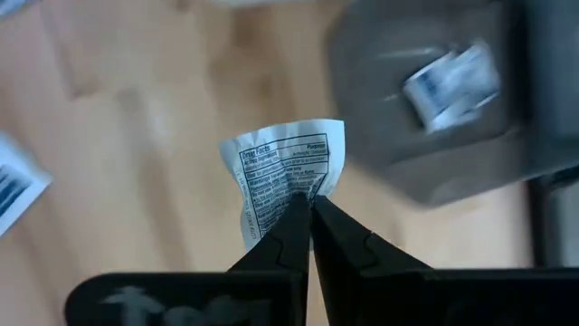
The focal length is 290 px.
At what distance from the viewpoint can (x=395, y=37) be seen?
240mm

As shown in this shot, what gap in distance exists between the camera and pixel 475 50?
0.26 m

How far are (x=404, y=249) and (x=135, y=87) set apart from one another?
0.25m

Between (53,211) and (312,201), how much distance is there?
190 millimetres

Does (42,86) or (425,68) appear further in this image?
(425,68)

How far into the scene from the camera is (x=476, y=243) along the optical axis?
0.940 feet

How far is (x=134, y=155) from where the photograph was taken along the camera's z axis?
0.20 meters

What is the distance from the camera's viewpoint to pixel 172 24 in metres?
0.20

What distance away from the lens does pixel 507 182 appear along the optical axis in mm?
286

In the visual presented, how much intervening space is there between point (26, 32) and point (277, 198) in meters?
0.19

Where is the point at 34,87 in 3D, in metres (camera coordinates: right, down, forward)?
(-0.159, -0.048, 0.185)

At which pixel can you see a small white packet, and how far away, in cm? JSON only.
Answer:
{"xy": [289, 177], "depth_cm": 12.1}

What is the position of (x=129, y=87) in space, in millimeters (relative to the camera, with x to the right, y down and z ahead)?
(-106, -51, 198)

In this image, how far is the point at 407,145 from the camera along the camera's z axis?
254mm

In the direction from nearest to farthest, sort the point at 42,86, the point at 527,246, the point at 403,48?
the point at 42,86 → the point at 403,48 → the point at 527,246

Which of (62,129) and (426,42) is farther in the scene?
(426,42)

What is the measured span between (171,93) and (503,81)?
0.29 meters

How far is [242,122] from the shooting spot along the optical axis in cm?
21.9
